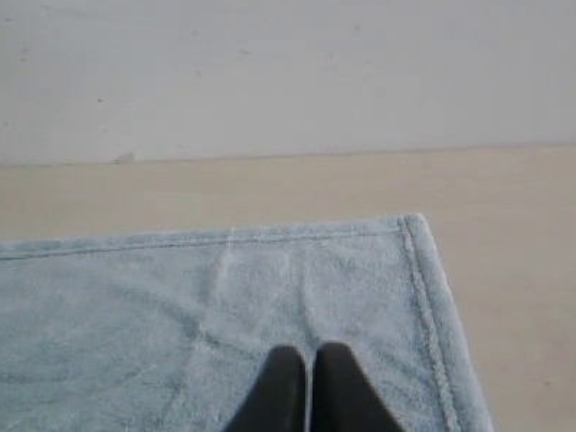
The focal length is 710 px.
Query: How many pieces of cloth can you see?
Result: Just one
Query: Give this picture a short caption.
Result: Cloth laid out before a gripper
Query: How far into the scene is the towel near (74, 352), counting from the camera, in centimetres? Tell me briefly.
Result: Maybe 45.3 cm.
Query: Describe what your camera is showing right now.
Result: A pale blue-grey cloth lies on a light tan surface in front of a plain whitish wall, with the dark tips of my gripper at the bottom edge.
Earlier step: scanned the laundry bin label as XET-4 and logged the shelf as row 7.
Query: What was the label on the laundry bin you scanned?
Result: XET-4
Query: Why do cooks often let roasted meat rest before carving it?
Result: Resting helps the meat hold on to its juices when it is cut.
